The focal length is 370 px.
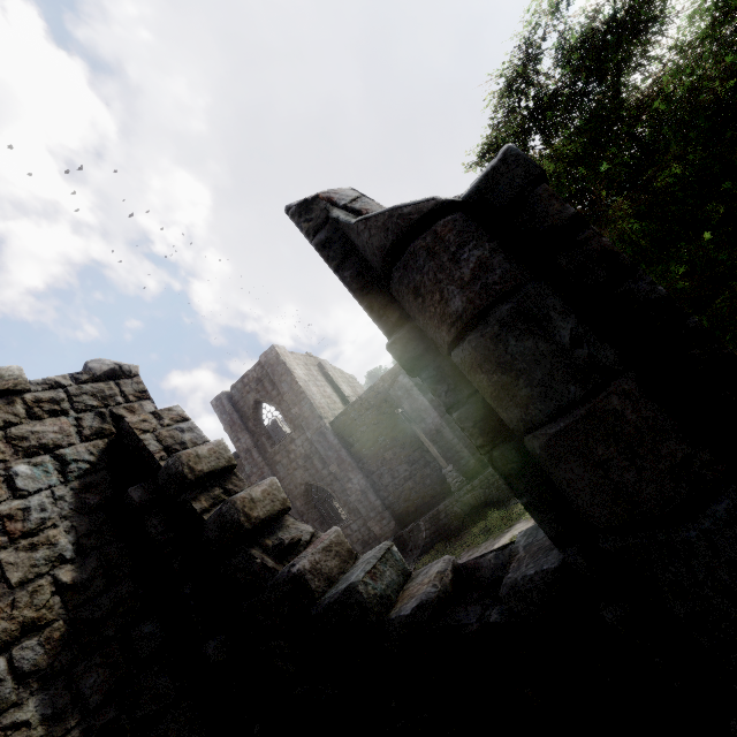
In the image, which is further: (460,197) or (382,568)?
(382,568)

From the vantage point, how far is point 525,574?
254cm

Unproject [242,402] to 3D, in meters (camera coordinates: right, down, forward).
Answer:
(-8.00, 2.15, 23.38)

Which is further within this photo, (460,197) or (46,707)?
(46,707)

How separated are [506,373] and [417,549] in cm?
1807

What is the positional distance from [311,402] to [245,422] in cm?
498

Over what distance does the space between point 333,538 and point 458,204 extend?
3622mm

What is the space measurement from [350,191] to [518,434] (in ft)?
6.95

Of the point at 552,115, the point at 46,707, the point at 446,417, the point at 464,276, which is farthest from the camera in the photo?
the point at 446,417

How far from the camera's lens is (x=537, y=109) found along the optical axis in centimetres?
539

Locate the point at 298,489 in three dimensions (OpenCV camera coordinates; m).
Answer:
(-4.07, 7.10, 21.55)

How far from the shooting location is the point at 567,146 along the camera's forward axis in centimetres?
459

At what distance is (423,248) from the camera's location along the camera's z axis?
6.79ft

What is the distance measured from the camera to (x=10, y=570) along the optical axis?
12.5ft

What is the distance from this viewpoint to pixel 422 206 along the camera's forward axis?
6.86ft

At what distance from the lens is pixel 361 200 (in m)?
2.70

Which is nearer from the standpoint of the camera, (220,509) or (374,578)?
(374,578)

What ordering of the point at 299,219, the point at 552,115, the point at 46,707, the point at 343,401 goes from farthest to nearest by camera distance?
1. the point at 343,401
2. the point at 552,115
3. the point at 46,707
4. the point at 299,219

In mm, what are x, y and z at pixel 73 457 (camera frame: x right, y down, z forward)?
(-3854, 1165, 4809)

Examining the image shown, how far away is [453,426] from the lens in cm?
1889

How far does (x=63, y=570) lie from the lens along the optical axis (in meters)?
4.05

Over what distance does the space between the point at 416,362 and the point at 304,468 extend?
2035 centimetres

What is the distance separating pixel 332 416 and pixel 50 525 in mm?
18971
